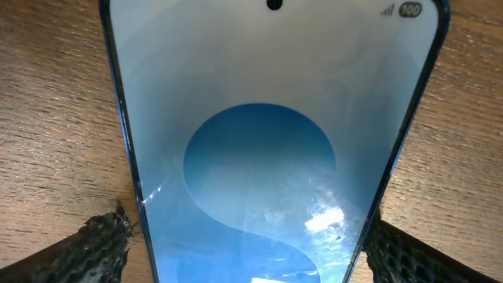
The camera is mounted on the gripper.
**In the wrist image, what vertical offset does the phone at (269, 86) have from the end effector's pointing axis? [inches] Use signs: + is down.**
-2.2

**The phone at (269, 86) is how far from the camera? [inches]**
2.6

